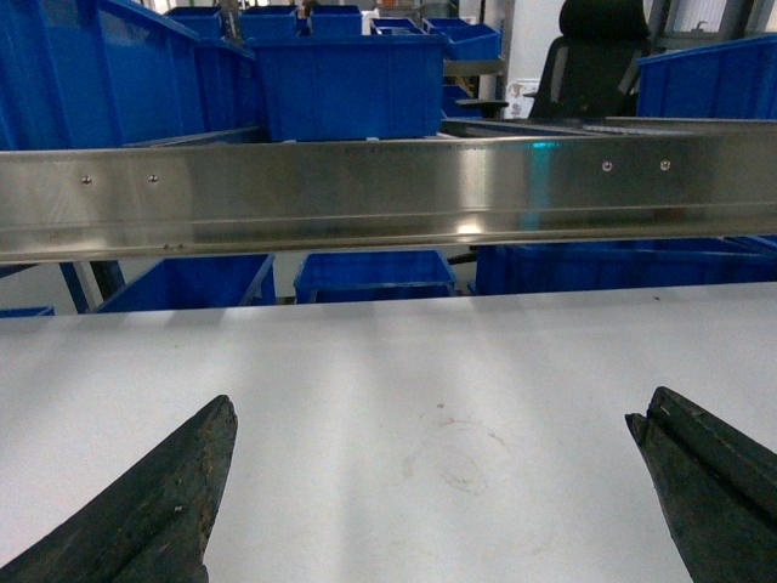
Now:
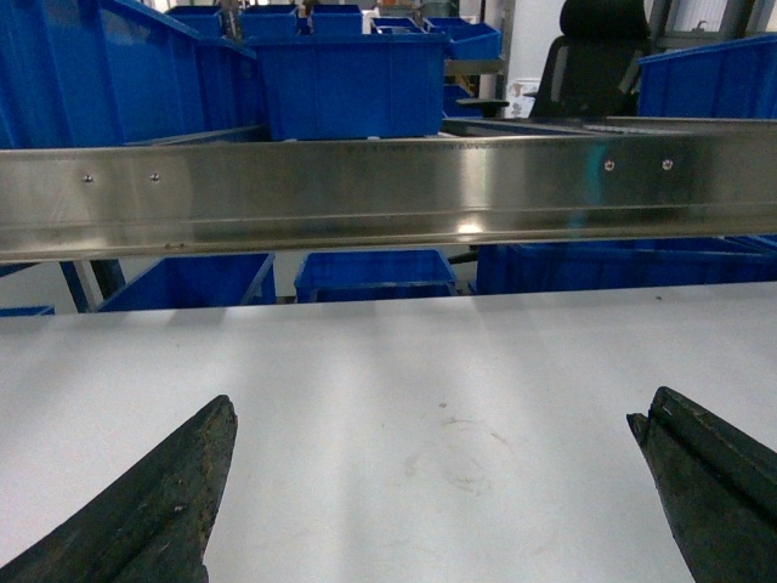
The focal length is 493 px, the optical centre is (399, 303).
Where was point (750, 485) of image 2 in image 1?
on the gripper
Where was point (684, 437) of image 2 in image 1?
on the gripper
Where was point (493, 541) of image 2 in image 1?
[491, 541]
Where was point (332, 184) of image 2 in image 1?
[330, 184]
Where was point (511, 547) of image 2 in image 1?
[509, 547]
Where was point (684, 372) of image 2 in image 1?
[682, 372]
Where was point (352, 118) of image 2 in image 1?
[351, 119]
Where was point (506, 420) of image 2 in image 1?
[504, 421]
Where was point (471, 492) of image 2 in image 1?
[469, 492]
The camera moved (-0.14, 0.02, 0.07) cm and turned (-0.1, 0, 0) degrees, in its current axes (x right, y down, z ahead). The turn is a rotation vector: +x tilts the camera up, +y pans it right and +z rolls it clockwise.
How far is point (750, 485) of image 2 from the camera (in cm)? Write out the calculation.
Same point in image 1: it moves with the camera, so can't triangulate
Estimated depth: about 7.4 cm
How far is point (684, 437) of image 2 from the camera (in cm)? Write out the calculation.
Same point in image 1: it moves with the camera, so can't triangulate
Estimated depth: about 8.9 cm
